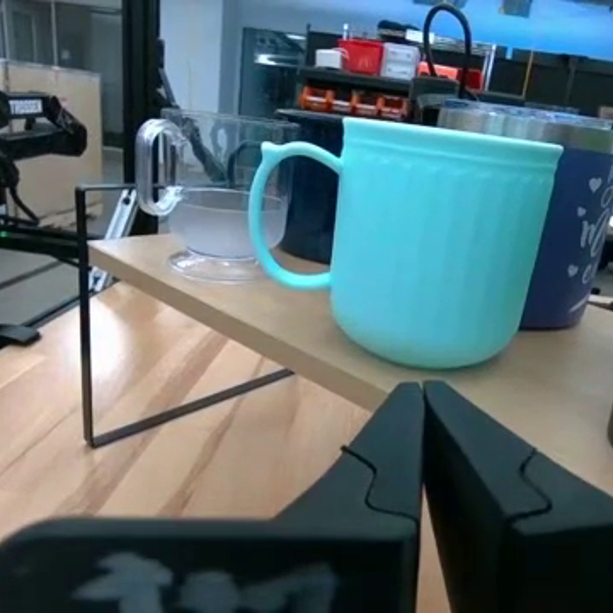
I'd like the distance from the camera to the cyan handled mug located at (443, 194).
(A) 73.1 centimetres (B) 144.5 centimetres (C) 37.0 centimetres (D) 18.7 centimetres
D
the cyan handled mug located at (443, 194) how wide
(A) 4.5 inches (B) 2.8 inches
A
